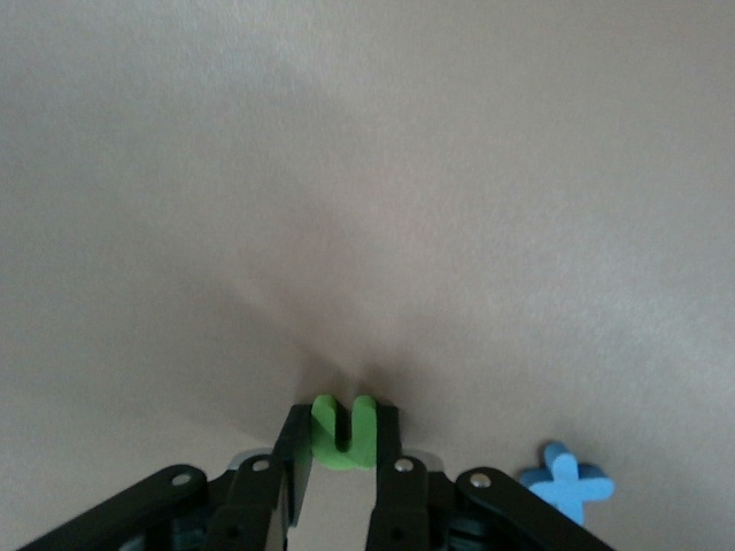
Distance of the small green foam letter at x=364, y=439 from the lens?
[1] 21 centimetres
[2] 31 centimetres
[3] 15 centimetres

3

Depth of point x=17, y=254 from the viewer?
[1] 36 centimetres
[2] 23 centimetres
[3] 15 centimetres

3

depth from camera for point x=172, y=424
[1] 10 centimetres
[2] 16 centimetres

2

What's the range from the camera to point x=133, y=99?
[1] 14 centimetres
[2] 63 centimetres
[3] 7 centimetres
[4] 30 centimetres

1

